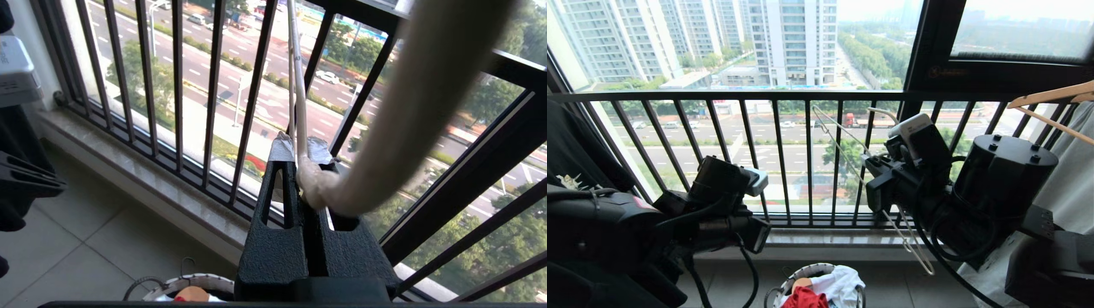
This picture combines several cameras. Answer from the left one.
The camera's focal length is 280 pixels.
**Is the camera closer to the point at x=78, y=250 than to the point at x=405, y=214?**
No.

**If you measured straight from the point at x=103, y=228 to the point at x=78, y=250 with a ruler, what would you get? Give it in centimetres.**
12.3 cm.

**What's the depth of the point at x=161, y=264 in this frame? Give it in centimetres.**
117.6 cm.

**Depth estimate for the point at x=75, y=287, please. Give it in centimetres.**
105.6 cm.

